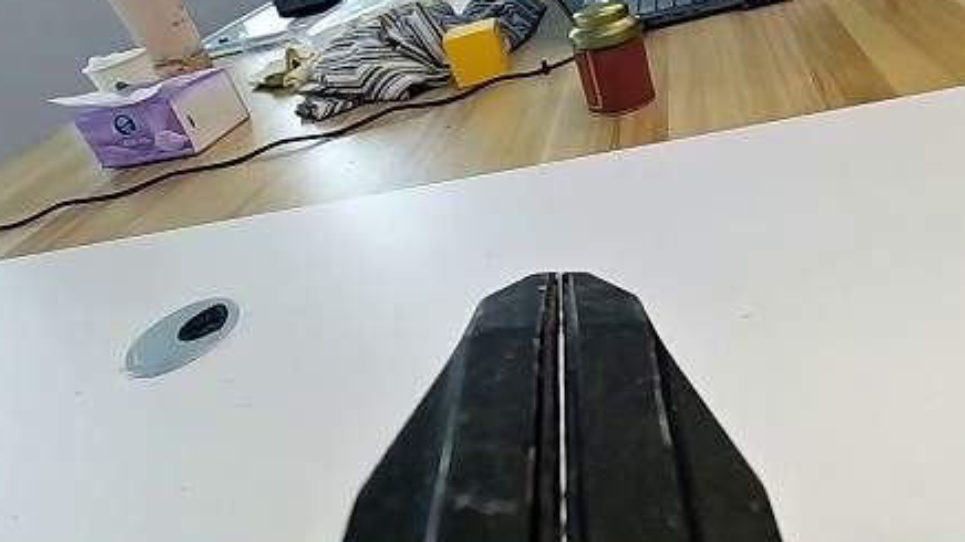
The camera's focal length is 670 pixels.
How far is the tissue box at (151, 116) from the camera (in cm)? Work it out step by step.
True size: about 7.6 cm
Edge pixels: (145, 84), (159, 160)
Size in pixels = sqrt((159 - 145)^2 + (160 - 84)^2) = 77 px
Distance from the camera = focal length * true size / size in pixels = 670 * 7.6 / 77 = 66.1 cm
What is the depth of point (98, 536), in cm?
25.7
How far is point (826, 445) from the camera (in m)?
0.208
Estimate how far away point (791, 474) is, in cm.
20.2
